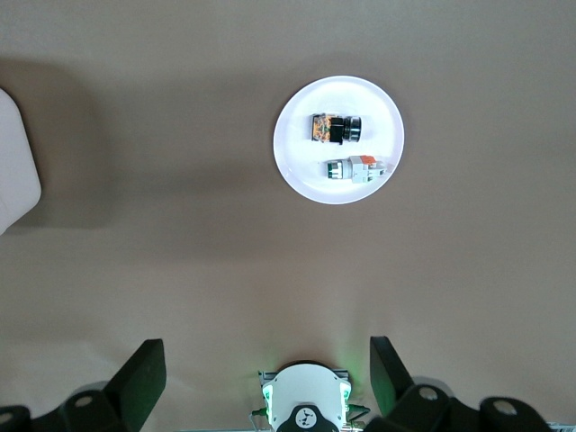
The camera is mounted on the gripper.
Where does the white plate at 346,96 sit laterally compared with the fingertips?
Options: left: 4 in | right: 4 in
right: 4 in

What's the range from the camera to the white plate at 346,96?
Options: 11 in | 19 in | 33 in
19 in

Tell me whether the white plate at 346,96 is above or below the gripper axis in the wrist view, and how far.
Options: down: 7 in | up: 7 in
up: 7 in

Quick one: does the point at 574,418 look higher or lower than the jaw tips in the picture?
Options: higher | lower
lower

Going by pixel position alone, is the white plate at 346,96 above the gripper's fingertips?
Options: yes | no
yes

